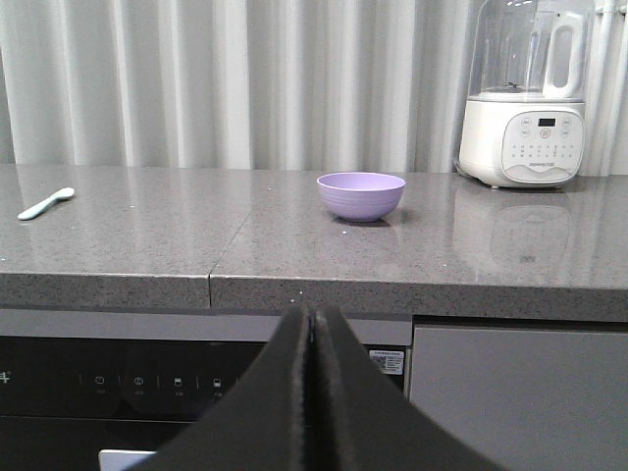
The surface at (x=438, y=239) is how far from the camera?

0.661m

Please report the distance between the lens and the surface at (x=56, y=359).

0.591m

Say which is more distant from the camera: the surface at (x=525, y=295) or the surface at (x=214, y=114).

The surface at (x=214, y=114)

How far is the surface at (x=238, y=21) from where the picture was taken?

1.050m

